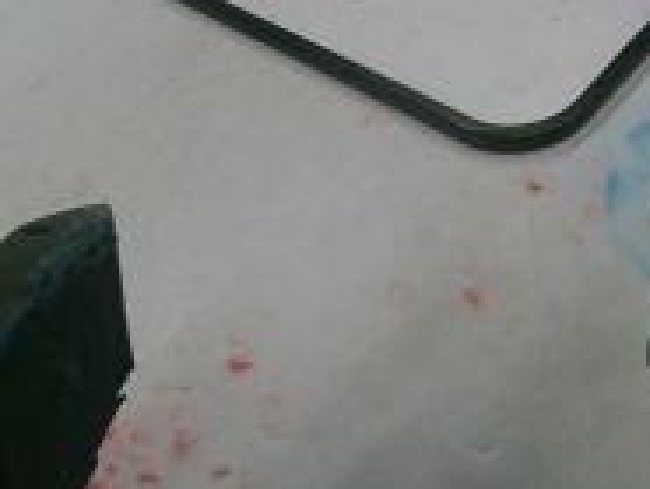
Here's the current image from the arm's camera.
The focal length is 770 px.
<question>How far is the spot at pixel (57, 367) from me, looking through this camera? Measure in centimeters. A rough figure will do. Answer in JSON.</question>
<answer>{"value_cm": 9}</answer>
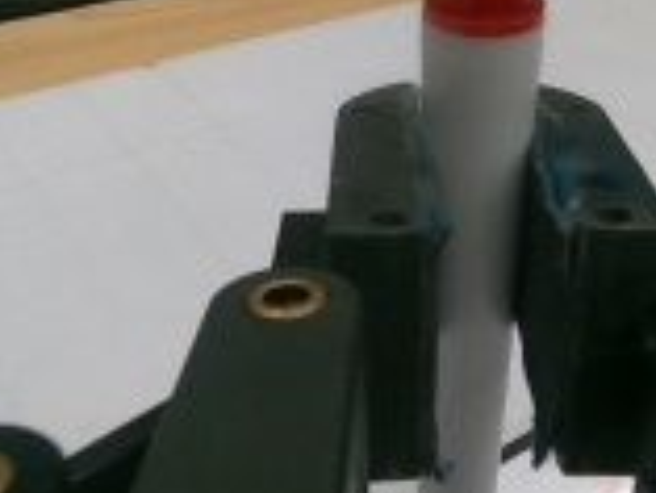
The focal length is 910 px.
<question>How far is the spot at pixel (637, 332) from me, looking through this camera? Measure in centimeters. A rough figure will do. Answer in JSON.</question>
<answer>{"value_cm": 8}</answer>
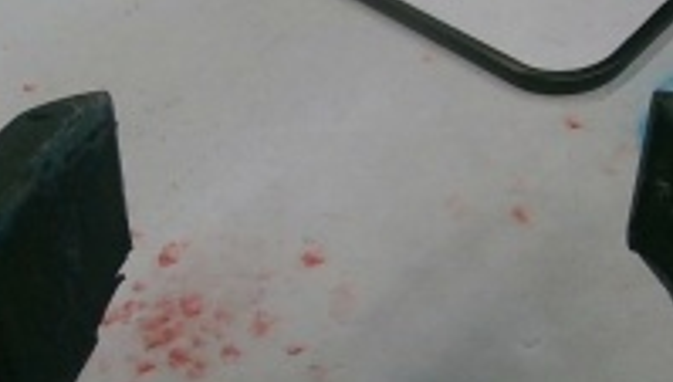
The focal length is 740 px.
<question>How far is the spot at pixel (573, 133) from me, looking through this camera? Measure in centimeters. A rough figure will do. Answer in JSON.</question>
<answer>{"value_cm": 17}</answer>
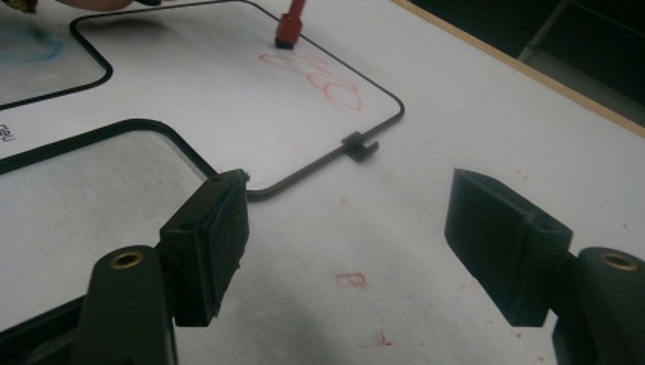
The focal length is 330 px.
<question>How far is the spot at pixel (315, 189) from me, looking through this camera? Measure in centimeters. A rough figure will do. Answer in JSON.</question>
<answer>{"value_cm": 18}</answer>
